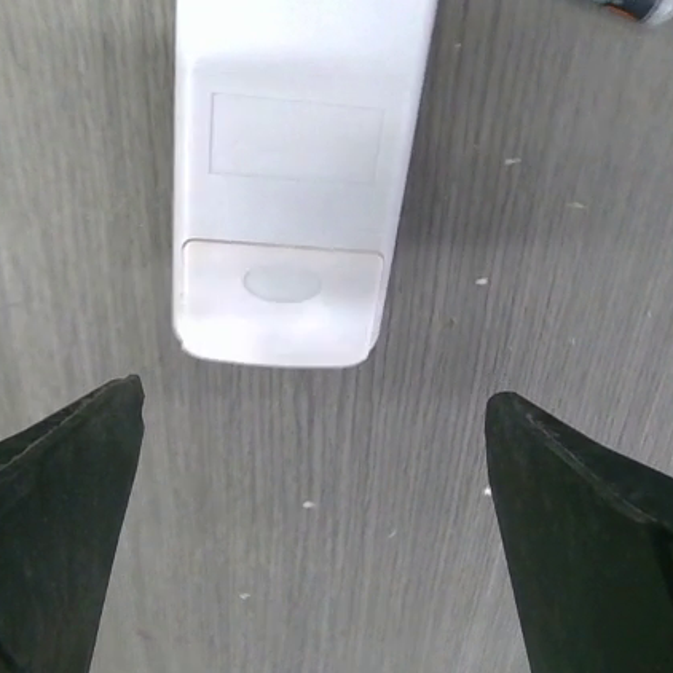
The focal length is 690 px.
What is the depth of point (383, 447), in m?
0.222
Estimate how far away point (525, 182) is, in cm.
18.1
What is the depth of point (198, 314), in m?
0.172
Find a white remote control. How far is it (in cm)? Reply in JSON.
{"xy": [303, 11], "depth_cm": 14.0}
